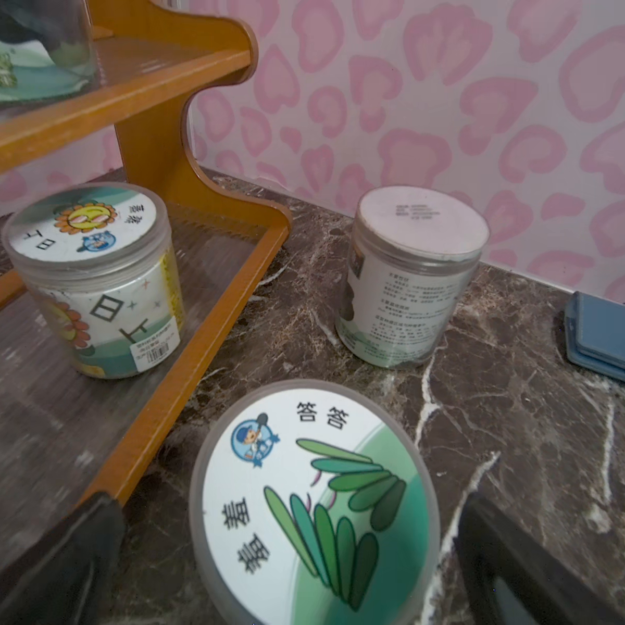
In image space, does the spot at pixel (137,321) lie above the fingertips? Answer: Yes.
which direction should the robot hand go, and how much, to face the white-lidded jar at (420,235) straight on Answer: Move the gripper 81 mm right and 31 mm up.
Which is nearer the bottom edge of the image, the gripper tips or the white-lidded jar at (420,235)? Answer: The gripper tips are closer to the bottom edge than the white-lidded jar at (420,235).
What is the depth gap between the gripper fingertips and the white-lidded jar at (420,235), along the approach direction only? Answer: 146 mm from the fingertips.
